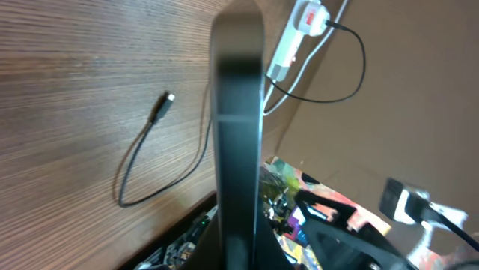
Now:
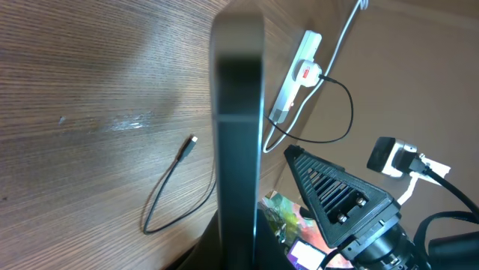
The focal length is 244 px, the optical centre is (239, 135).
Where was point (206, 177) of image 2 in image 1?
[194, 142]
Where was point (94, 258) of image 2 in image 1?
[58, 236]
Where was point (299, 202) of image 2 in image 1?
[300, 167]
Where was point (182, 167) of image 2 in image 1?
[160, 131]
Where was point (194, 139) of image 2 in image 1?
[170, 97]
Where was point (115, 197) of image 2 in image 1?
[70, 168]
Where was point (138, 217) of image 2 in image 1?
[108, 189]
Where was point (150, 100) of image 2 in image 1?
[95, 41]
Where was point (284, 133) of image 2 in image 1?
[286, 94]
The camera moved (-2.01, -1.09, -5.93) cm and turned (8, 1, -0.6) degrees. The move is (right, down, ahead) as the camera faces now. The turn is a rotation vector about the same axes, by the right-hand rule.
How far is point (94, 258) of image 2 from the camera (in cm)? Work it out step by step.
In image 1: (58, 236)
Lens distortion: small
With the camera's turn undone = (58, 236) rotated by (-8, -1, 0.6) degrees = (37, 278)
Shift in x = 37 - 94 = -57 px
Pixels from centre = 37 - 239 = -202 px
Depth = (focal length × move right - pixels from centre × move ahead) / shift = (244 × (-2.01) - (-202) × (-5.93)) / (-57) = (-490.44 - 1197.86) / (-57) = -1688.3 / (-57) = 29.6 cm
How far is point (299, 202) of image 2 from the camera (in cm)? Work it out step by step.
In image 1: (300, 167)
Lens distortion: small
With the camera's turn undone = (300, 167) rotated by (-8, -1, 0.6) degrees = (297, 203)
Shift in x = 297 - 299 = -2 px, too small to triangulate
Depth by eye ≈ 99.7 cm
